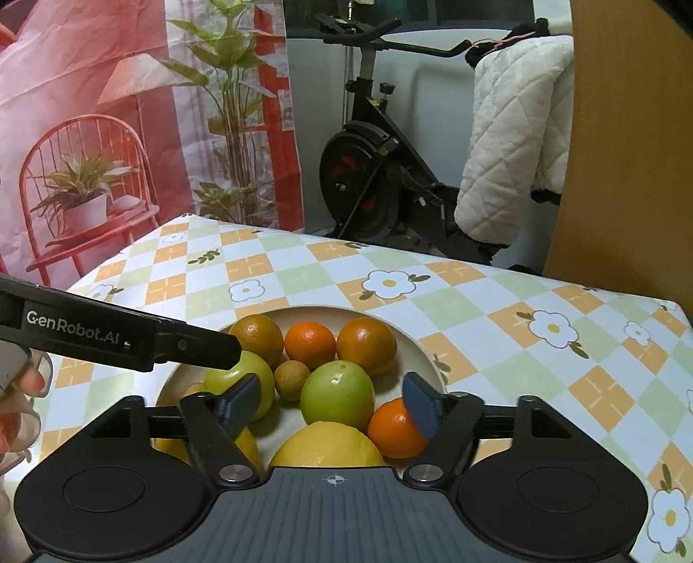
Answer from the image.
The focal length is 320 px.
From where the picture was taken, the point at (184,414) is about 8 centimetres away.
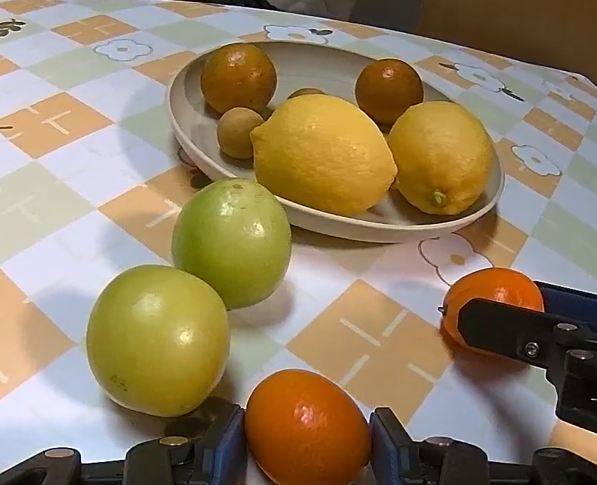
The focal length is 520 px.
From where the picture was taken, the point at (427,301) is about 23 centimetres away.
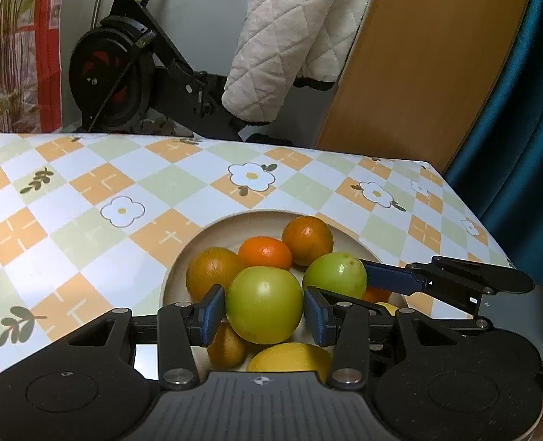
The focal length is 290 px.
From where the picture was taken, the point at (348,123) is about 59 centimetres away.
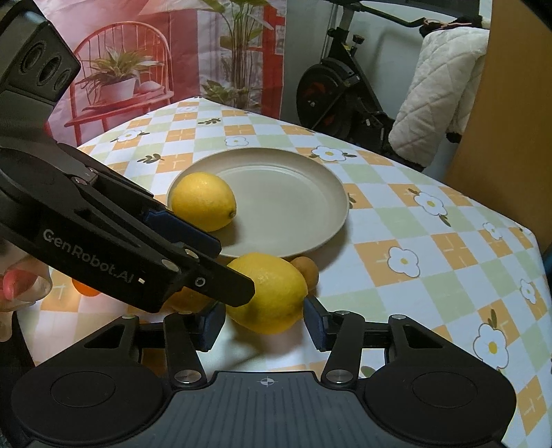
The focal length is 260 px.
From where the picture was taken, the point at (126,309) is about 20 centimetres away.
